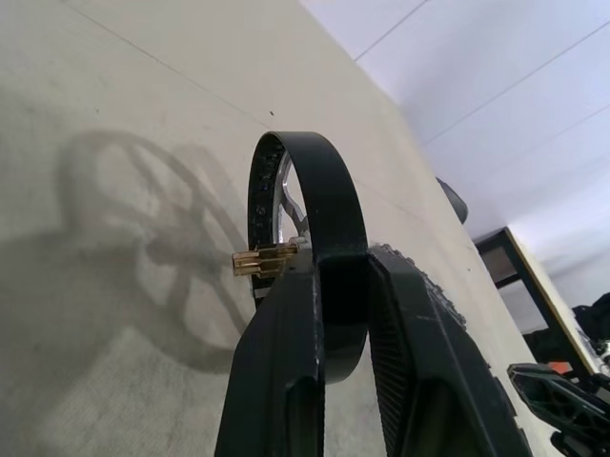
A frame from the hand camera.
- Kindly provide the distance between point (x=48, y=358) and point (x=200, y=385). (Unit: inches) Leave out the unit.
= 1.7
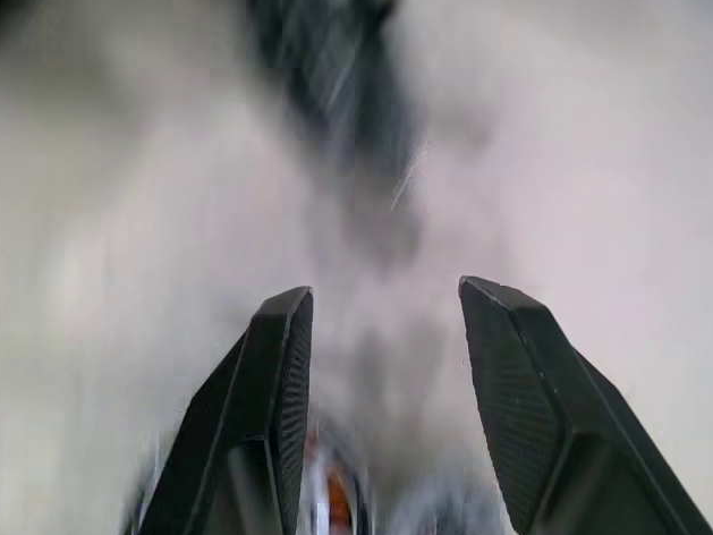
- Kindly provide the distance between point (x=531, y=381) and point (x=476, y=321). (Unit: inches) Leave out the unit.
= 0.9
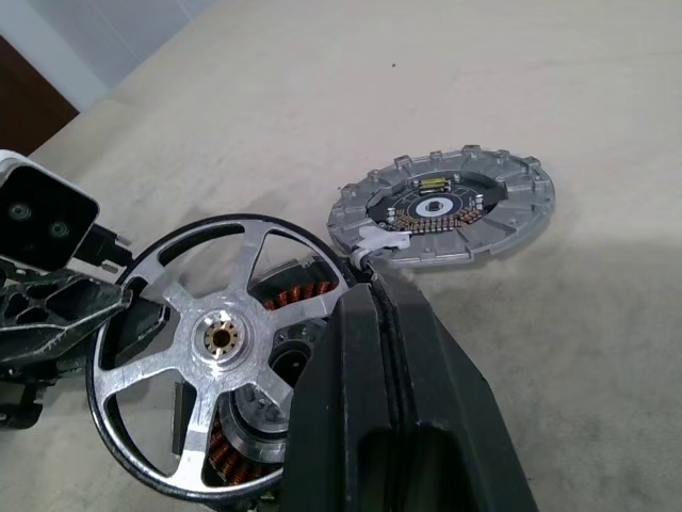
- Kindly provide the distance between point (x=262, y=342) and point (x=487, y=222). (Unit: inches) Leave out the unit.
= 3.6
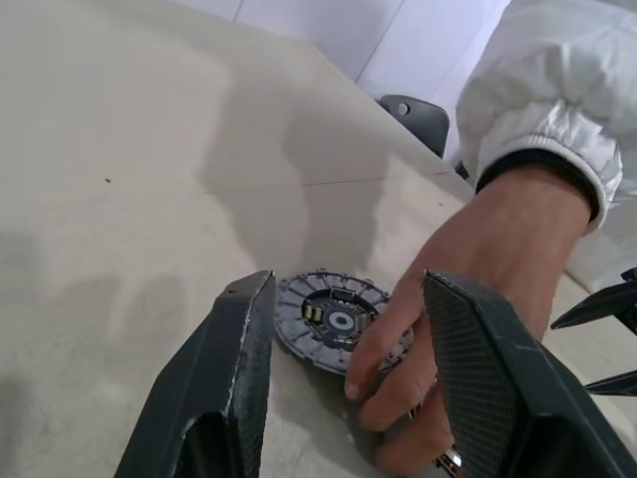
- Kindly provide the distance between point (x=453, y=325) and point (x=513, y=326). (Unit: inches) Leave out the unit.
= 0.6
